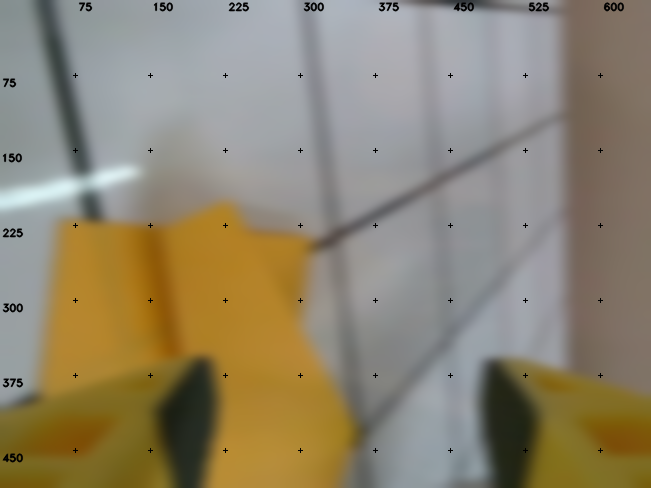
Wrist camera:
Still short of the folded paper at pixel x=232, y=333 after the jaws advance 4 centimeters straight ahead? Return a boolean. true
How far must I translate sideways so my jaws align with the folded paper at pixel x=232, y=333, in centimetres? left: 4
